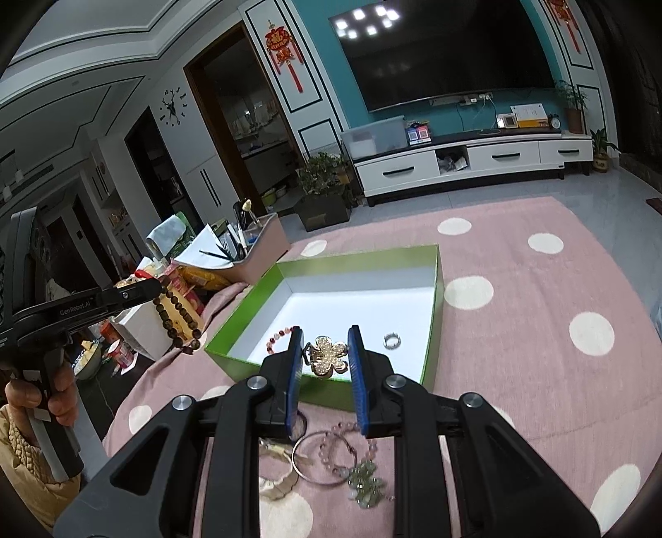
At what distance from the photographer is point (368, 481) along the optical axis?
0.162 metres

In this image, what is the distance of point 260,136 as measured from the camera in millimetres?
3774

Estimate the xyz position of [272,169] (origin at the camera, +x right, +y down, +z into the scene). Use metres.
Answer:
(-0.785, -1.423, 3.410)

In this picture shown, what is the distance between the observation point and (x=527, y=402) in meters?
0.159

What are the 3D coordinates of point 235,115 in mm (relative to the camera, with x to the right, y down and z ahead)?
(-1538, -2557, 3508)

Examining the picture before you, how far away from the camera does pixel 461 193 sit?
1595 millimetres

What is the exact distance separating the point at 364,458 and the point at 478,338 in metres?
0.179

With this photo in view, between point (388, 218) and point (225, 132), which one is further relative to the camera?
point (225, 132)

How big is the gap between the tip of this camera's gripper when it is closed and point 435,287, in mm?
160

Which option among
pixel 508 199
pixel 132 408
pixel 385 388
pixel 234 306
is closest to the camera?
pixel 385 388

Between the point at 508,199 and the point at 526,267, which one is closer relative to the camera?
the point at 526,267

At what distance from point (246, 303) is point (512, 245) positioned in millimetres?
444

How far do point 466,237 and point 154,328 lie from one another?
656 mm

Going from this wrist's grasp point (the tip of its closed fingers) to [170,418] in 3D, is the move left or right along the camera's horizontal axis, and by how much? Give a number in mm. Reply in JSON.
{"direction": "left", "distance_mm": 46}

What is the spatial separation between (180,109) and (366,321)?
10.095ft

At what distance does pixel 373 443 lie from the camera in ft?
0.646

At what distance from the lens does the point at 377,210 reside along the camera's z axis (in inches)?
72.42

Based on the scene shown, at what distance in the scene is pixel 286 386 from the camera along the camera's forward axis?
0.254ft

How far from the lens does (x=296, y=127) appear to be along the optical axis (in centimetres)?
198.3

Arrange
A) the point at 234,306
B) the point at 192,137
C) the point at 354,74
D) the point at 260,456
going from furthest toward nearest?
1. the point at 192,137
2. the point at 354,74
3. the point at 234,306
4. the point at 260,456

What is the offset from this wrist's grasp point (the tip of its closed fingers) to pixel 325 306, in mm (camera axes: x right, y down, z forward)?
(-5, 24, 275)

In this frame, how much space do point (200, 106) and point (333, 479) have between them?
9.854 feet

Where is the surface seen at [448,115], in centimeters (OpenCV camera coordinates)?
(94.3, -119.9, 156.6)

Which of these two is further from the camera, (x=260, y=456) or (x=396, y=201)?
(x=396, y=201)

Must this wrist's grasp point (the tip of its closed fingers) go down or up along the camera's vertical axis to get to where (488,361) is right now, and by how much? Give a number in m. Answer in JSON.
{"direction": "down", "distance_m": 0.062}

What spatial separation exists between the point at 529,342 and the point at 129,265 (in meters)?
4.825

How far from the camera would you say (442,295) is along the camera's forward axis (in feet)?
0.962
